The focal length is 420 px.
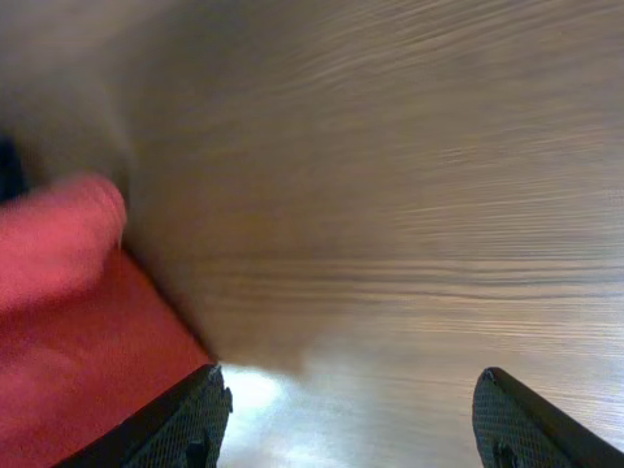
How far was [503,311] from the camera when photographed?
0.29 metres

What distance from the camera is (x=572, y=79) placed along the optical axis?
0.23 m

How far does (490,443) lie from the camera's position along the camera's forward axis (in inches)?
3.29

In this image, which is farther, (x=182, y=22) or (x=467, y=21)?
(x=182, y=22)

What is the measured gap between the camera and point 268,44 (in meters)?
0.34

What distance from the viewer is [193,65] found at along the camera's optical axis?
381 millimetres

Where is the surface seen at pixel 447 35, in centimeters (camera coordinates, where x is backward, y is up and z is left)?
(-26.5, 12.8, -8.8)

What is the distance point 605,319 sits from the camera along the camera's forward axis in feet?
0.83

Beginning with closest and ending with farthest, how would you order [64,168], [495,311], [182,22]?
[495,311]
[182,22]
[64,168]

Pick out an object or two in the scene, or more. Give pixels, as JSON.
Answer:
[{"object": "red shirt", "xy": [29, 326]}]

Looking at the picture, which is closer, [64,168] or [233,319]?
[233,319]

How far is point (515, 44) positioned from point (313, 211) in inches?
7.38

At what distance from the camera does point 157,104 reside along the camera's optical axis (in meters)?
0.41

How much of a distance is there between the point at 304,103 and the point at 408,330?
0.646 ft

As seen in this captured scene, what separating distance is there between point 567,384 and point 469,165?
0.17 m

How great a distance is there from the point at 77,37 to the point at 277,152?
0.27 m

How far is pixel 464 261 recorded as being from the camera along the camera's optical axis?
0.29 m

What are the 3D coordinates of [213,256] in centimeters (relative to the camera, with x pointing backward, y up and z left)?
(-42.4, -2.2, 9.5)
